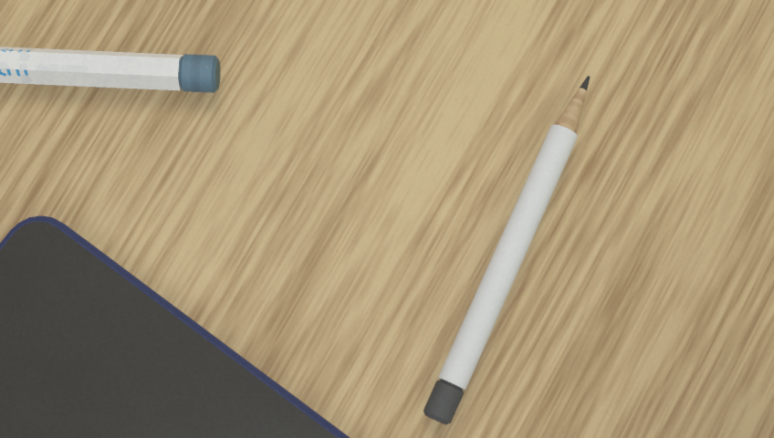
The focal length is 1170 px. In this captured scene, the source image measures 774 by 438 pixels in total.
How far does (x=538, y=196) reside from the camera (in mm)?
331

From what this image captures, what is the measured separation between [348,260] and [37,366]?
9.1cm

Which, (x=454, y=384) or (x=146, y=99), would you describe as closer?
(x=454, y=384)

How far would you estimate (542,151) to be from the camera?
0.335m

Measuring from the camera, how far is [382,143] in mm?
343

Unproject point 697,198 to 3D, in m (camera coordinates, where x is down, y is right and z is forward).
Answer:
(-0.006, 0.090, 0.339)

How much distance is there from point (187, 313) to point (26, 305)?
4.5cm

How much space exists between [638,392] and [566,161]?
0.068 metres

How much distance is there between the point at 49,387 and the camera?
32.1cm

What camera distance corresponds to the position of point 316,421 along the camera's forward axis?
1.048 feet

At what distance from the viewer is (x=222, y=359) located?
1.059ft

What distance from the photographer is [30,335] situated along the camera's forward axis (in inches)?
12.76

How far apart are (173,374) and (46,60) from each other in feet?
0.323

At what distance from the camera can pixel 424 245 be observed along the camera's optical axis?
13.26 inches

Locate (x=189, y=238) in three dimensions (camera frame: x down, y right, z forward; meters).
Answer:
(0.006, -0.057, 0.338)
